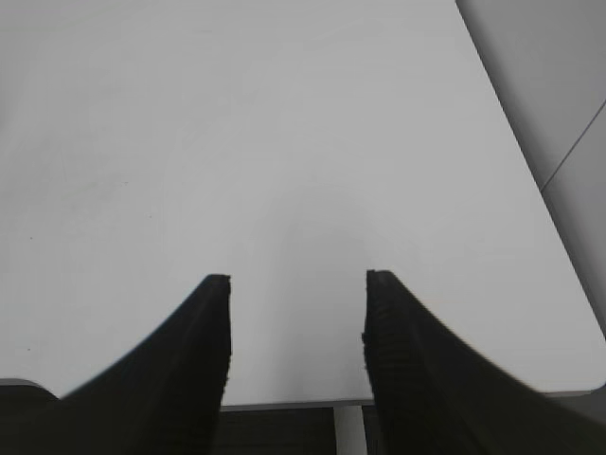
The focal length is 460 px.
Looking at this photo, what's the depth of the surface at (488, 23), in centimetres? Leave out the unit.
59.3
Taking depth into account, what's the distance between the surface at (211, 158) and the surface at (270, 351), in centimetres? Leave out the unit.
19.9
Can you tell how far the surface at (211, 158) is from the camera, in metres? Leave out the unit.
0.455
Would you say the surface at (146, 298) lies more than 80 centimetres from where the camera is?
nope
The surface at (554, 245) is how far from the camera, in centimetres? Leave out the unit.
42.3
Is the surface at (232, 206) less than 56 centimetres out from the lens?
yep
